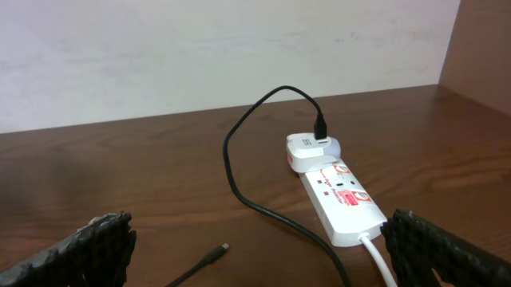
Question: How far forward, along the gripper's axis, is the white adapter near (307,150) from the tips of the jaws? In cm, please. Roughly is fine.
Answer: 24 cm

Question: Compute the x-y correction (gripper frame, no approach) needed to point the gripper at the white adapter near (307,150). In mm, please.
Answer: Right by 71 mm, then down by 81 mm

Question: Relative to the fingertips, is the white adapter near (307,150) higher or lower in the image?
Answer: Higher

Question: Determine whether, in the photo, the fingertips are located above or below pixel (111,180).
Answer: Below

